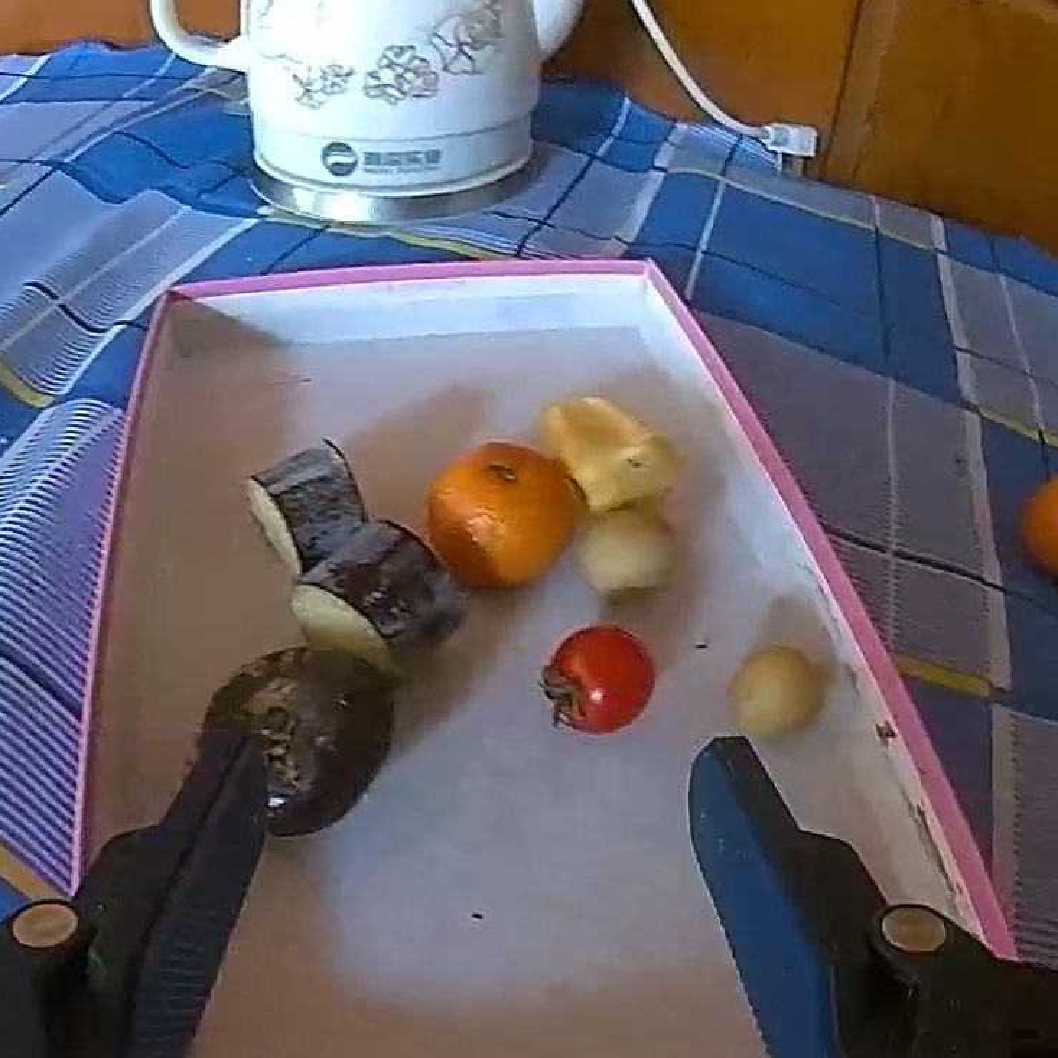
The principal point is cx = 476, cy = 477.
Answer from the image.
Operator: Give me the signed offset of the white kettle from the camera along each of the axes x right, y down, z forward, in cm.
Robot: (-3.4, -22.2, 34.8)
